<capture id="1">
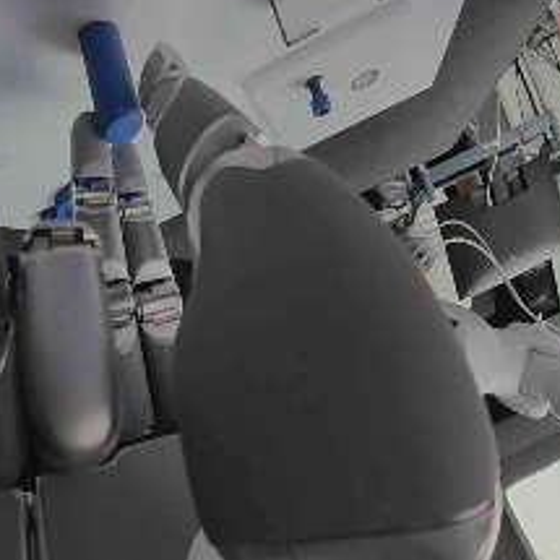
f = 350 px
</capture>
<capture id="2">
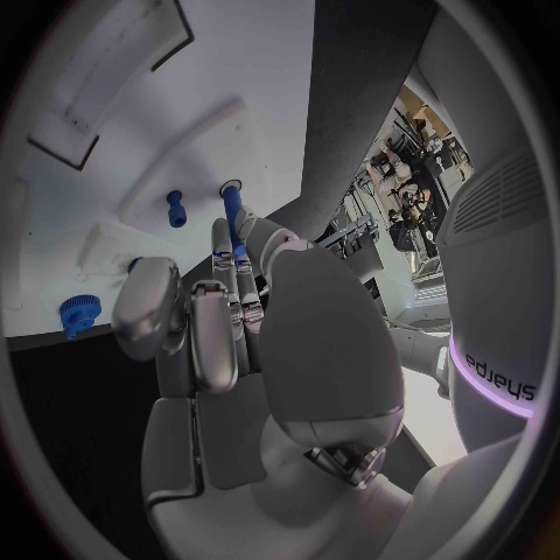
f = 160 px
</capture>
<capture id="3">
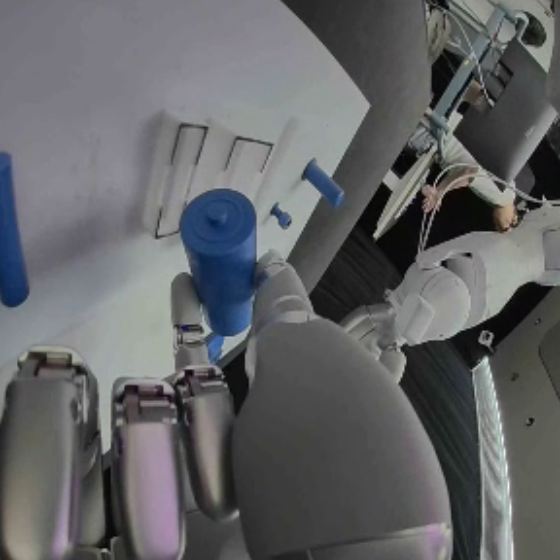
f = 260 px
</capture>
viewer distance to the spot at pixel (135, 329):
7 inches
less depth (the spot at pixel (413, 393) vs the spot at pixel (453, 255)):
the spot at pixel (453, 255)
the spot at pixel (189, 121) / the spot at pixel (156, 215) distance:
2 inches
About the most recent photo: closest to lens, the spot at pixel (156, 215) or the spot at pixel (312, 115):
the spot at pixel (156, 215)
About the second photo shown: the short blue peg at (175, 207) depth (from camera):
4 inches
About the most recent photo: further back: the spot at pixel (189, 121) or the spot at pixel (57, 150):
the spot at pixel (189, 121)
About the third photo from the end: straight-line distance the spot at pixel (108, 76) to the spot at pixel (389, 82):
10 inches
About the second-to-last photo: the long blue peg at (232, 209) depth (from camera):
5 inches
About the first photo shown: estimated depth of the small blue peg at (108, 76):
4 inches
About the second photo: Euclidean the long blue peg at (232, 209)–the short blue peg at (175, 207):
2 inches
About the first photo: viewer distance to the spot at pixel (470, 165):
50 inches
